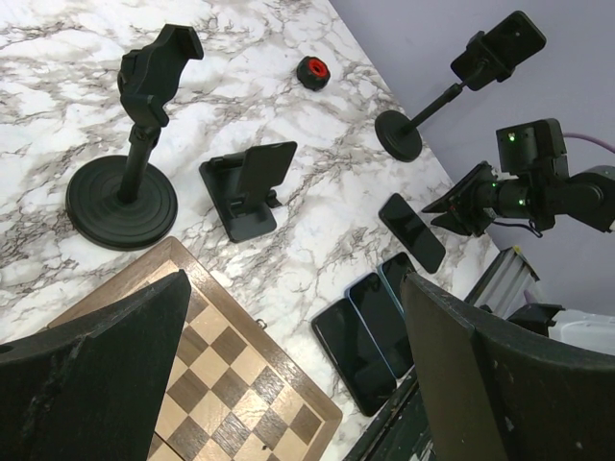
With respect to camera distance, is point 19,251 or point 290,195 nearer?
point 19,251

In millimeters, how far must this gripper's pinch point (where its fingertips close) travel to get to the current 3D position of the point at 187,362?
274

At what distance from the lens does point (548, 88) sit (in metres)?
0.657

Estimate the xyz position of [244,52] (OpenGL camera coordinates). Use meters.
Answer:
(-0.107, 0.299, -0.611)

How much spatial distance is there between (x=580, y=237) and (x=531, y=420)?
2.730 ft

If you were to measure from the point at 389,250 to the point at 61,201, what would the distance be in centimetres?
45.7

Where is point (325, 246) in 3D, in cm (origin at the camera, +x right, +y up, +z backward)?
(2.2, -1.6, -55.1)

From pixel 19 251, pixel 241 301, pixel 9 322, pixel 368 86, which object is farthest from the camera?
pixel 368 86

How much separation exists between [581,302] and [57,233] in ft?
3.060

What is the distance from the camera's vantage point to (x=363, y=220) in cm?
61.2

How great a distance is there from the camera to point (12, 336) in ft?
1.077

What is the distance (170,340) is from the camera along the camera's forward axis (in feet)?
0.428

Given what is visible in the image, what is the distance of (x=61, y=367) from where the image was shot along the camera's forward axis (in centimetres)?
7.4

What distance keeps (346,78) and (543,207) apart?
17.13 inches

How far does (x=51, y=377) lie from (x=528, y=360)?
0.288ft

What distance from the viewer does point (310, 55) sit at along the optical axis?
0.700 meters

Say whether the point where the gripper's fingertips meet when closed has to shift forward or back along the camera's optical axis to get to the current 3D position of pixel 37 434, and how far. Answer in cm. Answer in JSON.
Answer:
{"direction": "back", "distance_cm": 8.0}

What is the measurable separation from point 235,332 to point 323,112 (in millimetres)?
418

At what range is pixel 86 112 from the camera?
0.436m

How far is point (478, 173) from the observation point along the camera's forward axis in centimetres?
58.0

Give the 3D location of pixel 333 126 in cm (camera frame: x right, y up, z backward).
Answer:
(4.2, 19.1, -66.0)

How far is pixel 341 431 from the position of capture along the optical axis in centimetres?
45.8

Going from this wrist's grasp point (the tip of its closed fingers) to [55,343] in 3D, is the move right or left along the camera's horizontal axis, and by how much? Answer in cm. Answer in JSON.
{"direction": "left", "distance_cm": 4.8}

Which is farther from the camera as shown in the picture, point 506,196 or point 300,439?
point 506,196

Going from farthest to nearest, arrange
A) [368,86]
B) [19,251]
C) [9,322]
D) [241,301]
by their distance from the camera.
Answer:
[368,86], [241,301], [19,251], [9,322]

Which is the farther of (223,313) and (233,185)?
(233,185)

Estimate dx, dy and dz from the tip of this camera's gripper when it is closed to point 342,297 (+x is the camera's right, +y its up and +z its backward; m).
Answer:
(0.052, -0.069, -0.383)
